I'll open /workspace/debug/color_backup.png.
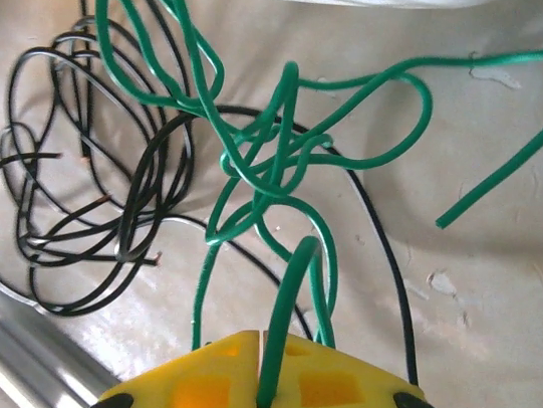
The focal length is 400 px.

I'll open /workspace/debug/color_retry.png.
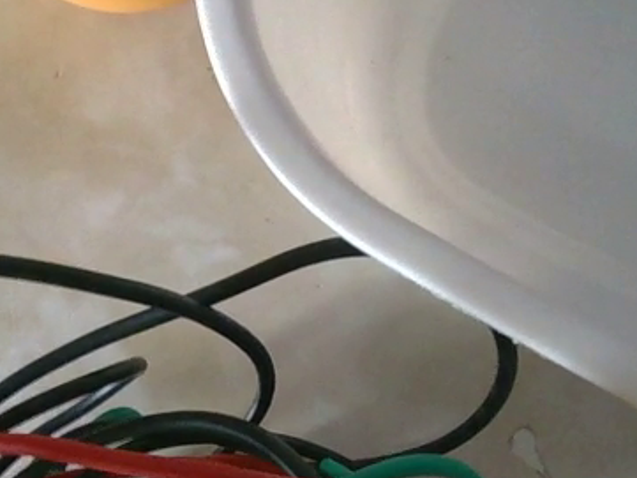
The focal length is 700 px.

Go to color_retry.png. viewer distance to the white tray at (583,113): 0.141 m
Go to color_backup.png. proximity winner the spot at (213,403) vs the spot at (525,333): The spot at (213,403)
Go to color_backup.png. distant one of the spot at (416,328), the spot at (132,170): The spot at (132,170)
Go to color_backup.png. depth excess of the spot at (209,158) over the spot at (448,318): 0.035 m
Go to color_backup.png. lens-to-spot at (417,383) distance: 0.148 m
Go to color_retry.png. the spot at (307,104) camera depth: 0.098 m
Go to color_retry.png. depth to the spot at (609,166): 0.138 m
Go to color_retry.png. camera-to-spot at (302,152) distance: 0.087 m
